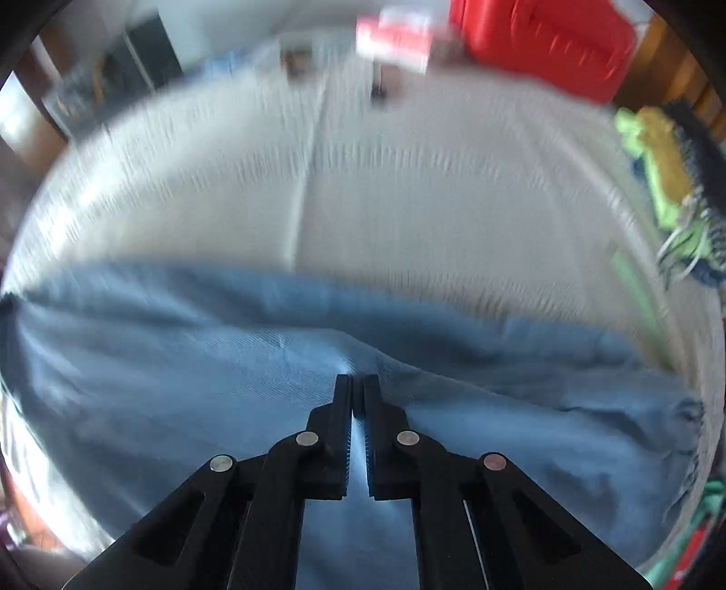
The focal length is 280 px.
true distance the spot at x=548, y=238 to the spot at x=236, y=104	13 inches.
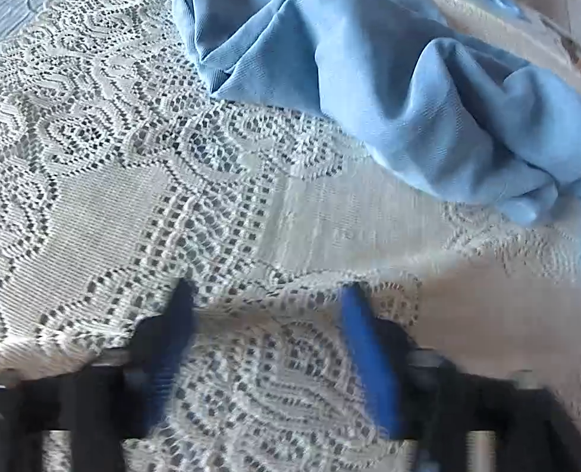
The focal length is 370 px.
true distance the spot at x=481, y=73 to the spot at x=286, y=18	4 inches.
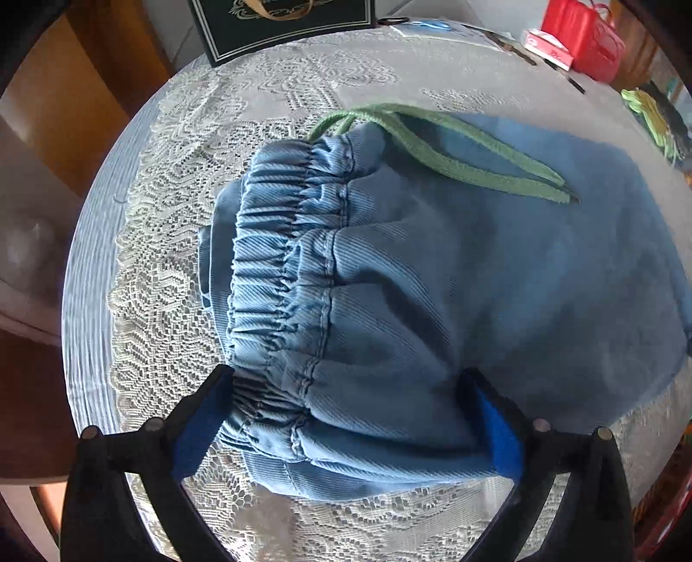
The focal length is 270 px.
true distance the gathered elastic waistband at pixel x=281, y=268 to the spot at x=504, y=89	13 inches.
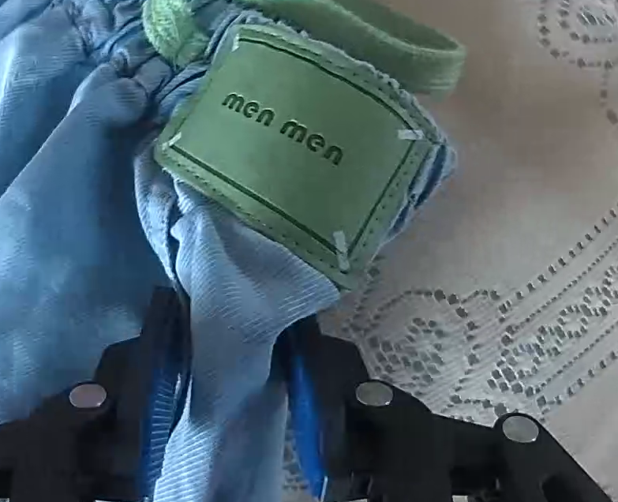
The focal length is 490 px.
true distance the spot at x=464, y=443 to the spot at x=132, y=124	4 inches.
